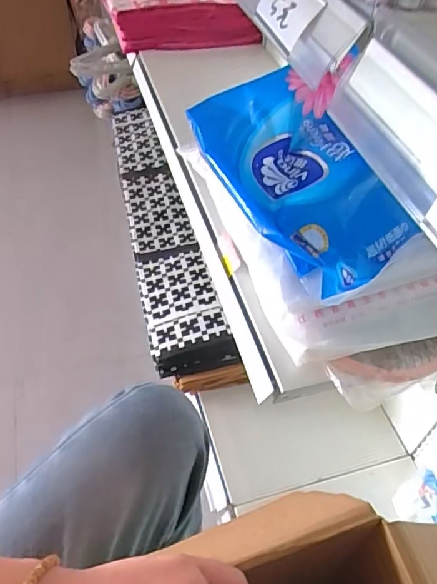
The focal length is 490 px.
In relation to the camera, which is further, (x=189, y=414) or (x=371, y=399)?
(x=371, y=399)

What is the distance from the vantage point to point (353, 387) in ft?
1.896

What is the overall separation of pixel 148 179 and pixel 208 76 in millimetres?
303

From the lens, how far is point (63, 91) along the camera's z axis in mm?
2049

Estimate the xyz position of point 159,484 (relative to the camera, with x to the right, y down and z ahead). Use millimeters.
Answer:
(-50, 164, 423)

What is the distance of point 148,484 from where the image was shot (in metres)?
0.419

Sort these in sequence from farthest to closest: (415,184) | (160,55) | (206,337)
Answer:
(160,55) > (206,337) > (415,184)

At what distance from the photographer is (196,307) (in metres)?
0.984

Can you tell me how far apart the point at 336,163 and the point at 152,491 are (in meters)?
0.433

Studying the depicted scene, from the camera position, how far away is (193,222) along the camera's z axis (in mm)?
1187

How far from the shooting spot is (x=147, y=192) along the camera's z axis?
1282 millimetres

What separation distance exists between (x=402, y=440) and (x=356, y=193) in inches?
21.50

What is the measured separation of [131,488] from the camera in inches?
16.28

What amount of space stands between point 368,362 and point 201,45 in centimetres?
91.0

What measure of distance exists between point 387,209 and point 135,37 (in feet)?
2.731

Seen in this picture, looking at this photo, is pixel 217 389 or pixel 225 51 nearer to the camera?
pixel 217 389

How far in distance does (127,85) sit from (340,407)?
3.643 ft

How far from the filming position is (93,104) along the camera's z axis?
5.217 ft

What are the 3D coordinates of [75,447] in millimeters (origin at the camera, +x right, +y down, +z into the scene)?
(-122, 133, 424)

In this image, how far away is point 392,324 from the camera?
0.602 metres

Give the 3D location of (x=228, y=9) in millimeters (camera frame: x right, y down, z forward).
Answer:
(23, -664, 1156)

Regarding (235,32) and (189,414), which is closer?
(189,414)

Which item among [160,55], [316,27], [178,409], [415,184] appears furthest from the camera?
[160,55]
